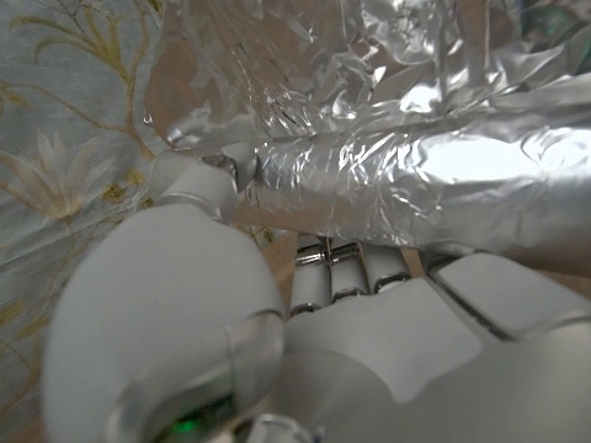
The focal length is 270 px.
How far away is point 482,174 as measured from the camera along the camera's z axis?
68 millimetres

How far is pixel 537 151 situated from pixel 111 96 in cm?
51.0

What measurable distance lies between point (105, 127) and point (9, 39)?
117mm

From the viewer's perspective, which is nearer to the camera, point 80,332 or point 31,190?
point 80,332

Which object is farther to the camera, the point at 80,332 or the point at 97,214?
the point at 97,214

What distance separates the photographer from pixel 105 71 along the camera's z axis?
16.63 inches

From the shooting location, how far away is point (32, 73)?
36.1 centimetres

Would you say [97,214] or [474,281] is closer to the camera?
[474,281]

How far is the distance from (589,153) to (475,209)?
0.081ft

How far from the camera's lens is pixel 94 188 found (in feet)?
1.283

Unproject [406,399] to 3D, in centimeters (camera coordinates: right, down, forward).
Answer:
(2.0, 3.0, 4.8)

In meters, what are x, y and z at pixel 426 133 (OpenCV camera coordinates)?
(0.038, -0.024, 0.078)

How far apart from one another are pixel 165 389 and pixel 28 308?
0.420 m

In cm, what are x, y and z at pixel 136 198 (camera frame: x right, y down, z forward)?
(-23.8, -3.1, 42.8)

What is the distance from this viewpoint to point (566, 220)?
62mm

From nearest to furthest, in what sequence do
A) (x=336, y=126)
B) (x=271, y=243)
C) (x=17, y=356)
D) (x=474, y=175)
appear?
(x=474, y=175) → (x=336, y=126) → (x=17, y=356) → (x=271, y=243)

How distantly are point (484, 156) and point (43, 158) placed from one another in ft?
1.516

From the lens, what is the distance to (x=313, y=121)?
10.5cm

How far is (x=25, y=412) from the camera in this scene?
13.55 inches

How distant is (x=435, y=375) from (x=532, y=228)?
4.5cm

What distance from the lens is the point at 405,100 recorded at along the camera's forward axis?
8.8cm

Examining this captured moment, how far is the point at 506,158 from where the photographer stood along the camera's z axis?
66 millimetres

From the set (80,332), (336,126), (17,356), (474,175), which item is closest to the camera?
(80,332)
